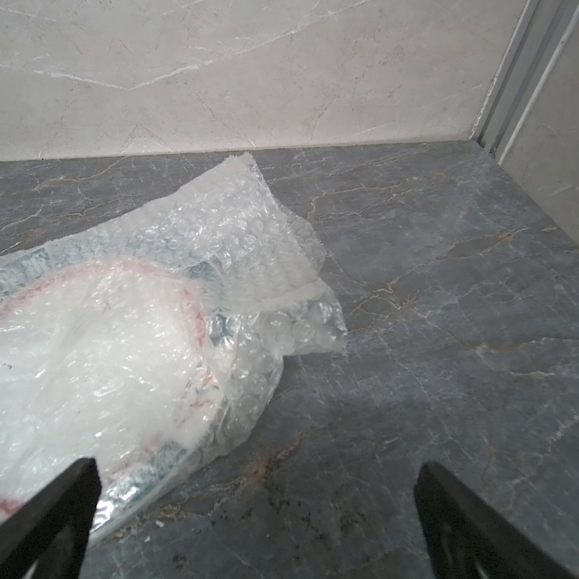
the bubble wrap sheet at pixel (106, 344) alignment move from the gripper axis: left by 9.4 cm; down by 2.3 cm
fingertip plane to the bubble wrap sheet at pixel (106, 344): 9.3 cm
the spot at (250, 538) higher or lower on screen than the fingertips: lower
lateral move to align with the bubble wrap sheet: left by 9.4 cm
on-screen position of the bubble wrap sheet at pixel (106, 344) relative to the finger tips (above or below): above
